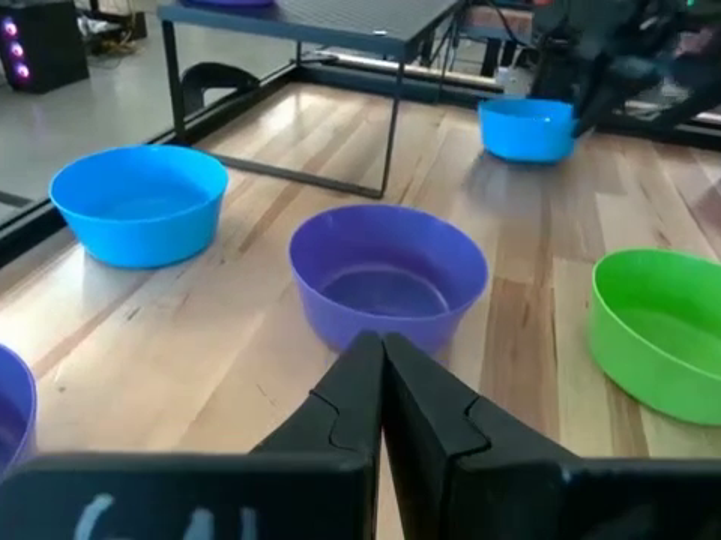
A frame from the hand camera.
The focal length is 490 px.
What distance is there between the spot at <331, 102> and the purple bowl at <388, 278> (mm)? Reply in plain English.
Best guess: 363 millimeters.
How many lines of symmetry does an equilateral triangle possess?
An equilateral triangle possesses three lines of symmetry.
What's farther from the viewpoint: the purple bowl at <388, 278> or the spot at <119, 359>? Reply in plain English.
Probably the purple bowl at <388, 278>.
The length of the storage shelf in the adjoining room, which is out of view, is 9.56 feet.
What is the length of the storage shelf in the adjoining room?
The storage shelf in the adjoining room is 9.56 feet long.
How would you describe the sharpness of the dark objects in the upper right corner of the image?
Blurry and out of focus
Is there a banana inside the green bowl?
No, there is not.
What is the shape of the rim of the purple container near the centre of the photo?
Round
